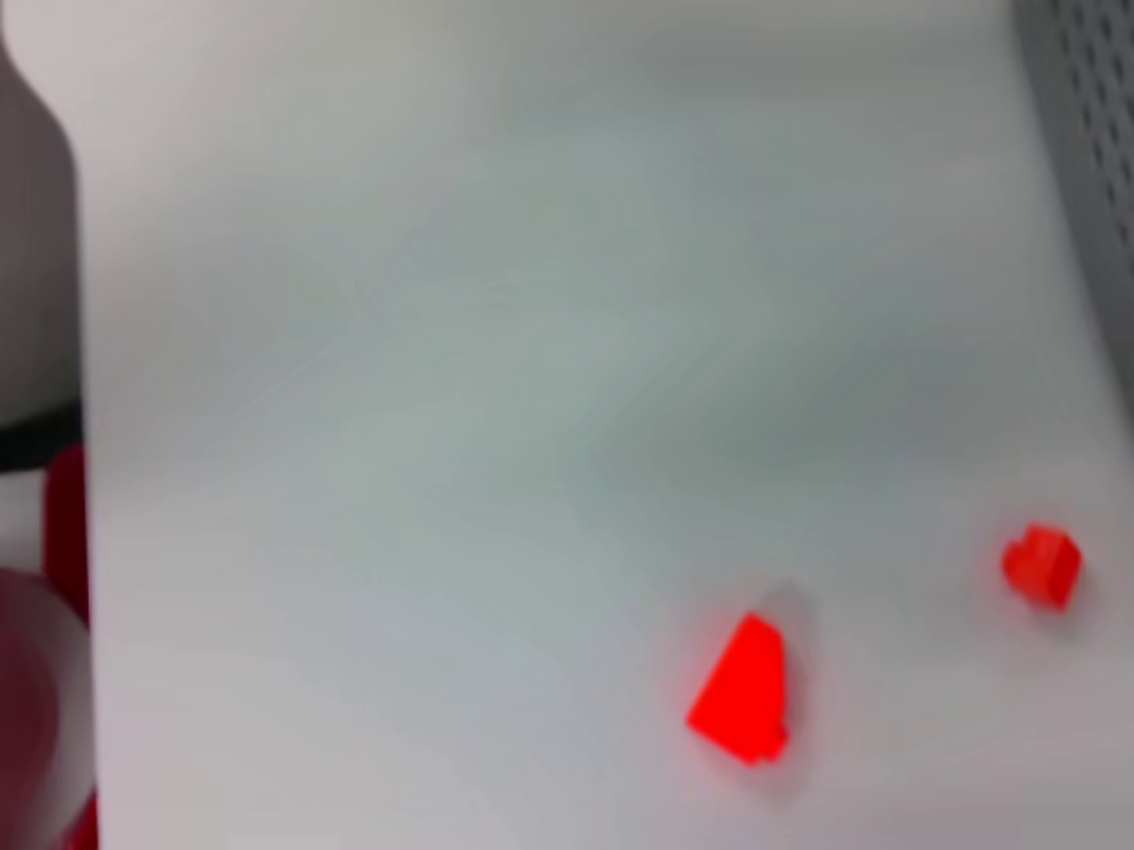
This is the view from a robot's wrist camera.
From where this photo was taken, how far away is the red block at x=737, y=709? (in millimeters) 275 millimeters
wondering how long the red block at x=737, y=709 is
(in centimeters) 3.0 centimeters
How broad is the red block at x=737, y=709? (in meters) 0.020 meters
